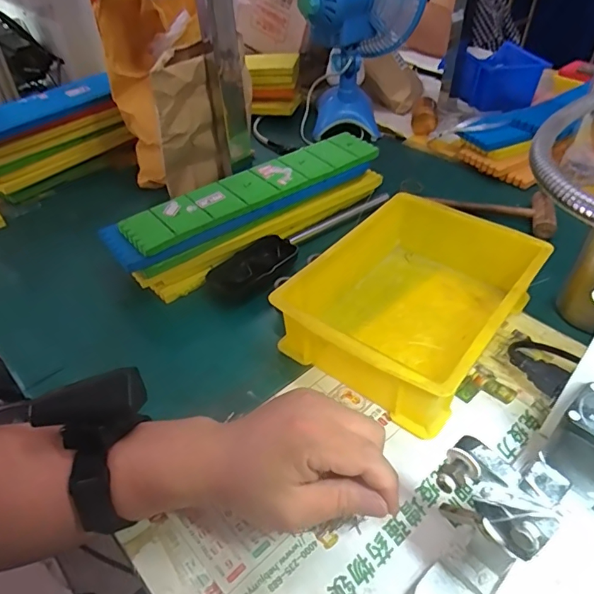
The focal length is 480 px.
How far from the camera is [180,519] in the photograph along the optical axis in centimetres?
35.6

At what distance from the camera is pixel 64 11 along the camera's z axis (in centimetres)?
81.9

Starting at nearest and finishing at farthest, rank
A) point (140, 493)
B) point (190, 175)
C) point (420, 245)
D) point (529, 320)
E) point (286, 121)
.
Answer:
1. point (140, 493)
2. point (529, 320)
3. point (420, 245)
4. point (190, 175)
5. point (286, 121)

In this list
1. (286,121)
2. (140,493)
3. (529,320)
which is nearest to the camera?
(140,493)

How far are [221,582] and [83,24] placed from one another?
38.29 inches

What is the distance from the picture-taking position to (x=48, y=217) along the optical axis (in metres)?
0.670

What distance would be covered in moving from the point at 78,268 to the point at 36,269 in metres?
0.062

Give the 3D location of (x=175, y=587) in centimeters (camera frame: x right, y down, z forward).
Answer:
(-8.2, 19.7, 32.5)

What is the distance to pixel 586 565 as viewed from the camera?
0.989ft

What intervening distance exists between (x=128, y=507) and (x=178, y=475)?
0.151 ft

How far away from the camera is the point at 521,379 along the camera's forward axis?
447 mm

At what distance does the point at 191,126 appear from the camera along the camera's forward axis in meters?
0.564

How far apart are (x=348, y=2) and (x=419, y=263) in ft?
1.290

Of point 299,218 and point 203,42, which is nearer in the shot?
point 203,42

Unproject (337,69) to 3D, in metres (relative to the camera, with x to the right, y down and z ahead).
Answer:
(0.064, -0.363, 0.761)

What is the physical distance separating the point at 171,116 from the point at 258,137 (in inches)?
11.56

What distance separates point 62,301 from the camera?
536mm

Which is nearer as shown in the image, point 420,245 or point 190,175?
point 420,245

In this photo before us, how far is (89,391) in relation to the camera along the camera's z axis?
0.323 metres

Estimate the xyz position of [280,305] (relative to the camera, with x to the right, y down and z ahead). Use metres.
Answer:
(-0.015, 0.008, 0.431)

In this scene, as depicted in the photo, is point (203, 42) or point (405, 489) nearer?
point (405, 489)

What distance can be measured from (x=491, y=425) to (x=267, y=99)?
650 millimetres

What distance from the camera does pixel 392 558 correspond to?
13.33 inches
